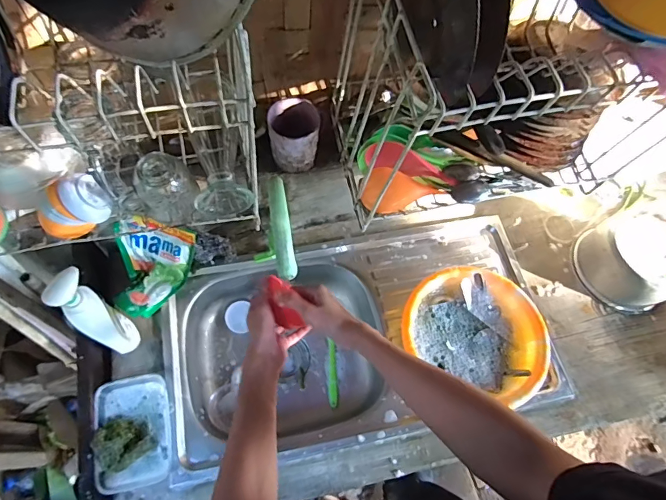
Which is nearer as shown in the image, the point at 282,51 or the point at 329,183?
the point at 282,51

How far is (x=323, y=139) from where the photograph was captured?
29.00 inches

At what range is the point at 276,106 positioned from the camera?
2.224 ft

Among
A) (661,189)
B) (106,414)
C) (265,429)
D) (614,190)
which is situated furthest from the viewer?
(661,189)

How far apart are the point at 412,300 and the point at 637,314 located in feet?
1.628

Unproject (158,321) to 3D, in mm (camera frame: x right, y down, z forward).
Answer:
(-344, 142, 801)

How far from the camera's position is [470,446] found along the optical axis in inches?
17.26

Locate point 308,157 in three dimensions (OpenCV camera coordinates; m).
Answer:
(-0.044, -0.156, 0.706)

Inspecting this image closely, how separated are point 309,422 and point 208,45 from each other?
73.2 cm

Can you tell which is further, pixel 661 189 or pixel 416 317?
pixel 661 189

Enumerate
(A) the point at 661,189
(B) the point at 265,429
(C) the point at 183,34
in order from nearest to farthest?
1. (C) the point at 183,34
2. (B) the point at 265,429
3. (A) the point at 661,189

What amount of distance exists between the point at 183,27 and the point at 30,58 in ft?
0.740

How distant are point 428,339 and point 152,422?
0.516m

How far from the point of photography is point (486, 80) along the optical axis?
41.1cm

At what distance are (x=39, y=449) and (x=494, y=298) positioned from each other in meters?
1.216

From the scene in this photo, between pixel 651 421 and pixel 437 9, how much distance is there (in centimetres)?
188.8

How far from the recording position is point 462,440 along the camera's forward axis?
44.5 centimetres

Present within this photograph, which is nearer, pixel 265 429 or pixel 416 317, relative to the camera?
pixel 265 429

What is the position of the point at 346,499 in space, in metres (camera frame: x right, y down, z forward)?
(0.038, 0.776, 1.275)

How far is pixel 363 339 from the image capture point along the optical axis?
21.42 inches

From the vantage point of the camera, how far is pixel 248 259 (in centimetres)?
85.2

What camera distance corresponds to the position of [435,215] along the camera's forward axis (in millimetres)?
956

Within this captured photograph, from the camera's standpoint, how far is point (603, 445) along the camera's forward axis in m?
1.572
